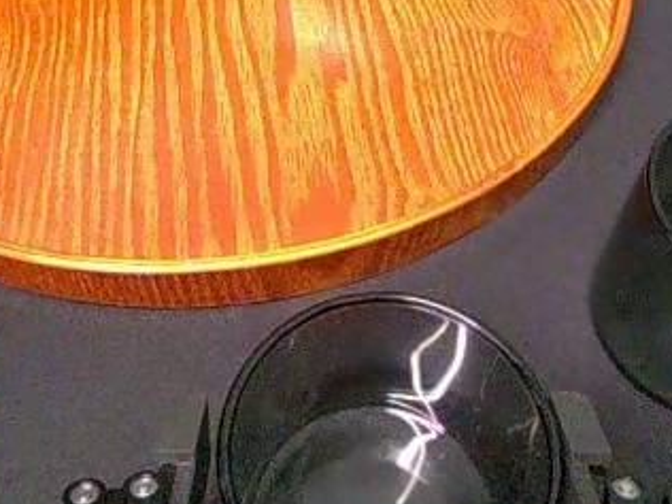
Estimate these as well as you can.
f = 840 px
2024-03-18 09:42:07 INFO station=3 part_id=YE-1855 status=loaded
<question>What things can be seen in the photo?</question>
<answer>A round wooden object, two dark cylindrical containers, a dark surface and gripper parts</answer>
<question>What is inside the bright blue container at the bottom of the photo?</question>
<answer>That container is black, not blue, and it looks empty.</answer>
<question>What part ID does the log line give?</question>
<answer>YE-1855</answer>
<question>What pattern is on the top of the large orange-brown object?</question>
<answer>It has a streaky wood grain of darker and lighter orange bands.</answer>
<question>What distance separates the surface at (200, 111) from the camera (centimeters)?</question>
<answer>28.1 centimeters</answer>
